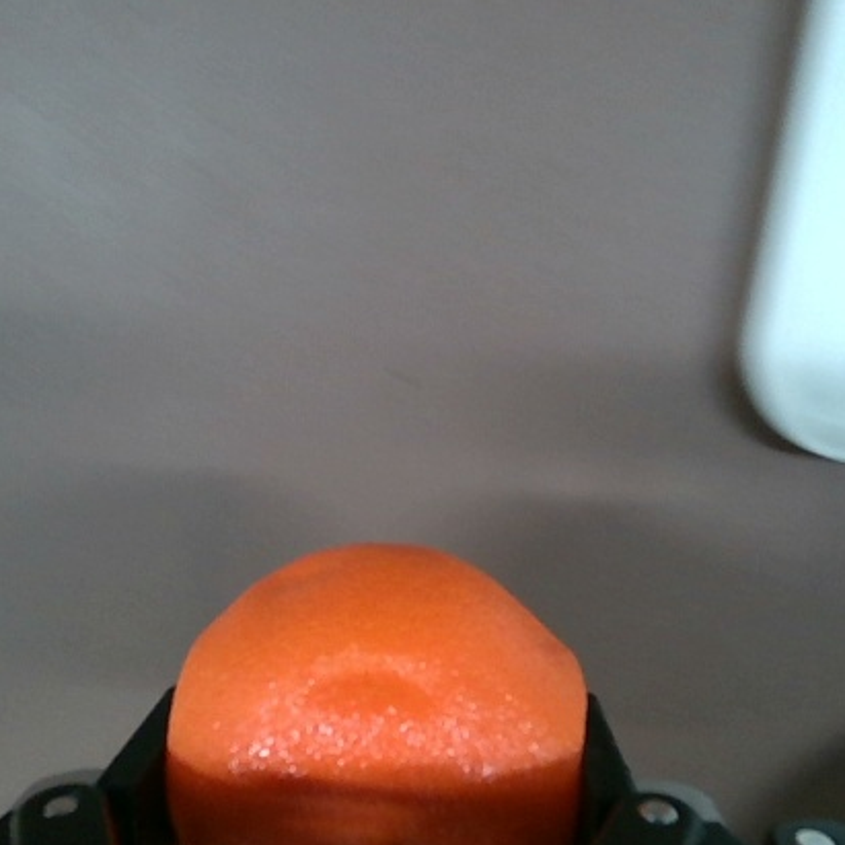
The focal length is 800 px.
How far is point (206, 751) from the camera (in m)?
0.117
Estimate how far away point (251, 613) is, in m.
0.126
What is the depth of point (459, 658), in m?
0.117
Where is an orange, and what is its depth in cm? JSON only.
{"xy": [377, 718], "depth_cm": 11.2}
